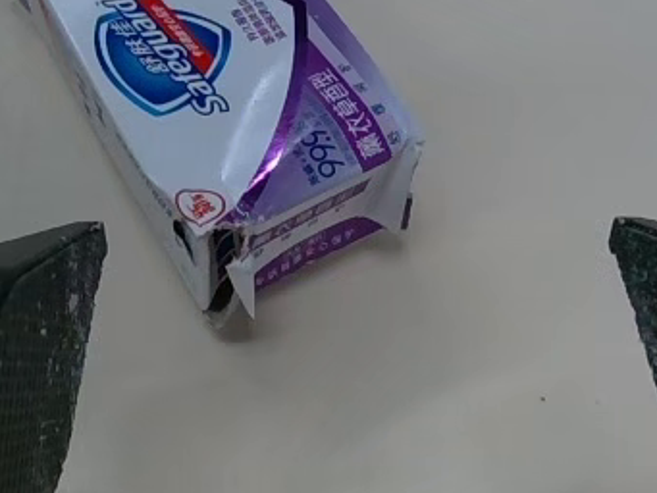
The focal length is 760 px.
### How do the spot at (8, 364) and the spot at (295, 295) compare, which is closer to the camera? Reply in plain English.
Between the spot at (8, 364) and the spot at (295, 295), the one that comes first in depth is the spot at (8, 364).

### What is the depth value of the spot at (318, 137) in inches? Reply in plain English.
The range from the camera to the spot at (318, 137) is 5.7 inches.

### How much farther off is the spot at (105, 166) than the spot at (368, 486) in inches? Reply in plain English.
The front-to-back separation from the spot at (368, 486) back to the spot at (105, 166) is 1.2 inches.

### I want to know how far the spot at (236, 91) is from the camera. Answer in inches. Reply in plain English.
Looking through the camera, the spot at (236, 91) is about 5.8 inches away.

